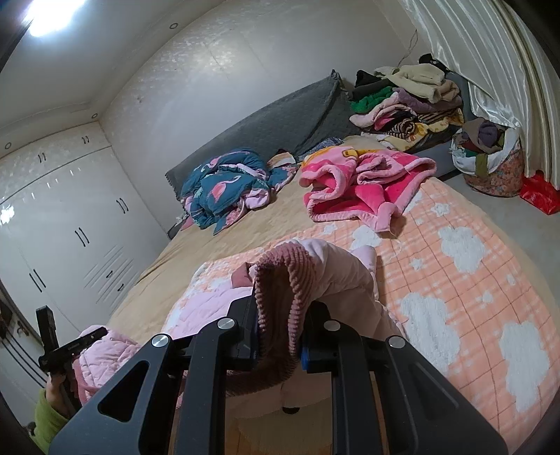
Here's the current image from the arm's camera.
> Calculate the distance from pixel (246, 123) to pixel (316, 160). Use m. Reply in plain English.
The distance is about 1.45 m.
> Which one is deeper in the image, pixel (407, 68) or pixel (246, 123)? Reply in plain English.
Pixel (246, 123), I'd say.
> Are the camera and pixel (382, 266) separated by more than 0.7 m? (Y/N)
N
> Depth check: is pixel (316, 160) in front of pixel (259, 114) from the camera's point of view? (Y/N)
Y
> the depth at pixel (207, 240)? Use m. Reply in plain English.
It's 1.29 m away.
> Depth estimate for pixel (255, 149), please. Use m. Reply in plain English.
Somewhere near 2.01 m.
> Please estimate how far pixel (207, 240) lies from pixel (255, 149). Use m. Reply in plain English.
Approximately 1.14 m.
